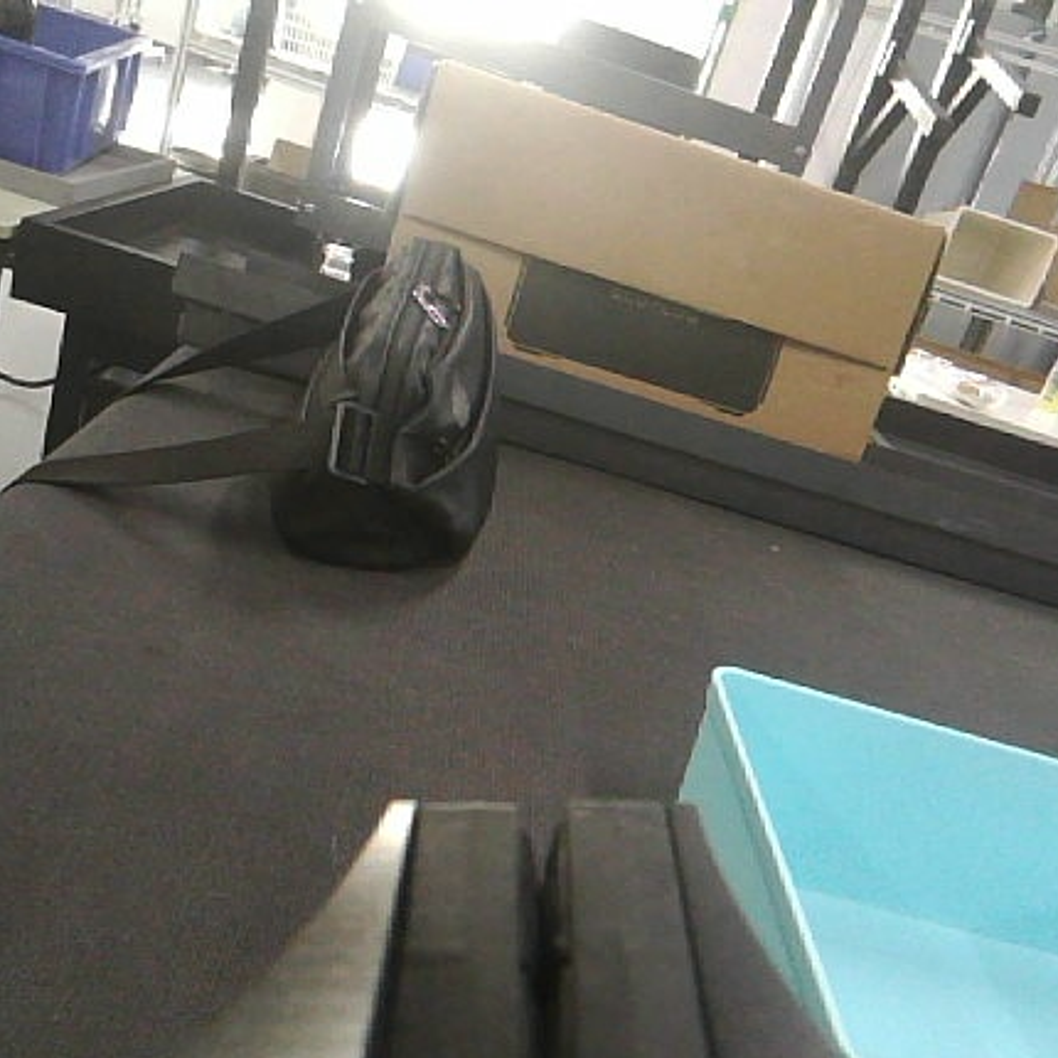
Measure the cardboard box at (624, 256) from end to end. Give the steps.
Physical size ≈ 45.0 cm
Edges: (406, 182), (904, 352)
Apparent size = √((904 − 406)² + (352 − 182)²) = 526 px
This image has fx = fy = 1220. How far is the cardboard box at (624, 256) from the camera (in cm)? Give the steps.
Depth = focal length × physical size / apparent size = 1220 × 45.0 / 526 = 104.4 cm
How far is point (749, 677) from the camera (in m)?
0.538
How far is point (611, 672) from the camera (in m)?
0.725
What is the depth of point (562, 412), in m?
1.058
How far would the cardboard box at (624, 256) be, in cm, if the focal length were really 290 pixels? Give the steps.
Depth = focal length × physical size / apparent size = 290 × 45.0 / 526 = 24.8 cm
